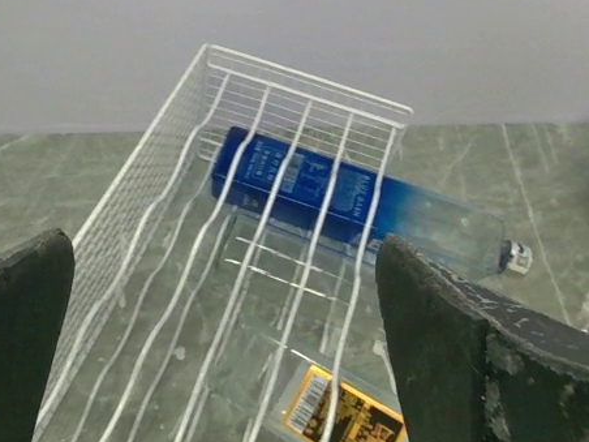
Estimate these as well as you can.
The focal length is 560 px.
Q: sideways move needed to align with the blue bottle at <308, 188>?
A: 6.1 cm right
